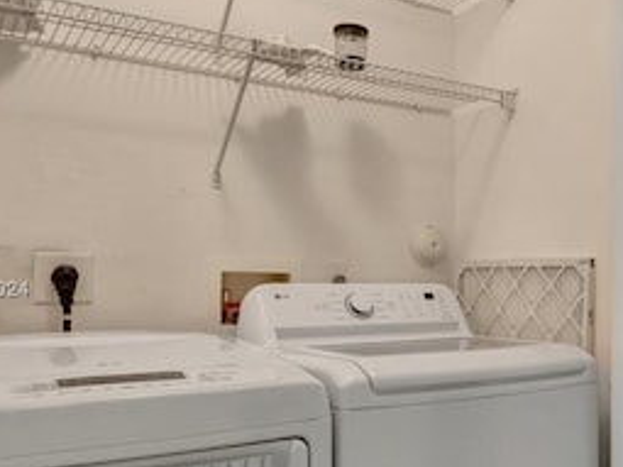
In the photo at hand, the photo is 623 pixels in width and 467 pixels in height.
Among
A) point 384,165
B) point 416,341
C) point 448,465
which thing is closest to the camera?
point 448,465

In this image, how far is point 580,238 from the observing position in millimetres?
1837

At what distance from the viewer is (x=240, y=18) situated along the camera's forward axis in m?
2.17

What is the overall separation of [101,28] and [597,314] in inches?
54.6

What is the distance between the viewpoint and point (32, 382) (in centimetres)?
117

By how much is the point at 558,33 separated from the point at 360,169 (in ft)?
2.40

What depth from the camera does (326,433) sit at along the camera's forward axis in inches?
48.7

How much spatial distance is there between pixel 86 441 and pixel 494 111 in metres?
1.59

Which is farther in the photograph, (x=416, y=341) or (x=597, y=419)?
(x=416, y=341)

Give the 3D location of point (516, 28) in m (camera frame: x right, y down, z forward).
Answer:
(0.64, -0.64, 2.15)

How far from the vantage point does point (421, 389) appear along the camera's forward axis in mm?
1298

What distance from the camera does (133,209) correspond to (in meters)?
2.00

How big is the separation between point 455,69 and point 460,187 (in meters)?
0.41

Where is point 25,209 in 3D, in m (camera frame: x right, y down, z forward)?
(-0.64, -0.05, 1.90)

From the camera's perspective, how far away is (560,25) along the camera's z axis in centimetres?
198

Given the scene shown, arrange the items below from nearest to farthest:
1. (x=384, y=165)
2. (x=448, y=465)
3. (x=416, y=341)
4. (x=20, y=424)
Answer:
(x=20, y=424)
(x=448, y=465)
(x=416, y=341)
(x=384, y=165)

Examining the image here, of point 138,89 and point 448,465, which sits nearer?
point 448,465

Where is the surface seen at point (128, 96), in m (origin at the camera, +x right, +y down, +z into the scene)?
(-0.44, -0.34, 2.03)

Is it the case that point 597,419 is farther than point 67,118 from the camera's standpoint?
No

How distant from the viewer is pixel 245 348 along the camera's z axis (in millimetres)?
1620

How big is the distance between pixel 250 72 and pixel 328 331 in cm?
71

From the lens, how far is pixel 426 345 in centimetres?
174

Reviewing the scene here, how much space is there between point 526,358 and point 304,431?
1.68ft
